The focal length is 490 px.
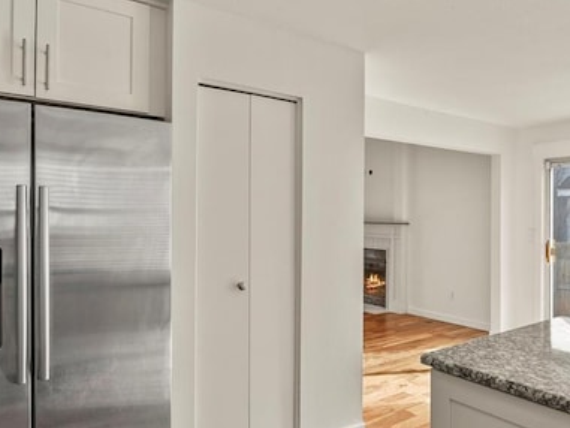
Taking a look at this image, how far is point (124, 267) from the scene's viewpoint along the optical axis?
207cm

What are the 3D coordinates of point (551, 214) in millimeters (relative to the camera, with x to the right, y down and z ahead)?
(2849, 7, 4956)

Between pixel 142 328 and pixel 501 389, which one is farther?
pixel 142 328

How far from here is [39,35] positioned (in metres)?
2.10

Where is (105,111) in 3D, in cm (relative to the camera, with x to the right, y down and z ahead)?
(-80, -47, 231)

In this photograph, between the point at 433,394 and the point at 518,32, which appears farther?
the point at 518,32

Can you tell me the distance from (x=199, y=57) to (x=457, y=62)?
1676 mm

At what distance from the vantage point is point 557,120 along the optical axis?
4.72 metres

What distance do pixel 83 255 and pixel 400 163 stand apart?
5.48 m

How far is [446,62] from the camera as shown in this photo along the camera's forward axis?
307 centimetres

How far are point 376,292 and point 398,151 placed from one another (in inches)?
81.7

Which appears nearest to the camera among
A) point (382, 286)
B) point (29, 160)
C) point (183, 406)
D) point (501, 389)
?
point (501, 389)

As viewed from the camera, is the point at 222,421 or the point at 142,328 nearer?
the point at 142,328

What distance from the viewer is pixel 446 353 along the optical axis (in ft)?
4.78

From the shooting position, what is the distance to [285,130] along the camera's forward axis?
8.90ft

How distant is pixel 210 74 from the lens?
242 centimetres

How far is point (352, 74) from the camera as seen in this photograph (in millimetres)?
2927

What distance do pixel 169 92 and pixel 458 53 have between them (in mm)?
1737

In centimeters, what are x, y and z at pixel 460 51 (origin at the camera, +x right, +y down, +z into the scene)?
(107, -99, 286)

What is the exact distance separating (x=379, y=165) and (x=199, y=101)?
5.00 m

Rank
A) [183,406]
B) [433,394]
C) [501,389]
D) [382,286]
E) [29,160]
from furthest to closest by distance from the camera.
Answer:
[382,286] → [183,406] → [29,160] → [433,394] → [501,389]

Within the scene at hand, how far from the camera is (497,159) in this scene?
5192 mm

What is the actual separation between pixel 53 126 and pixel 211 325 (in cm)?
116
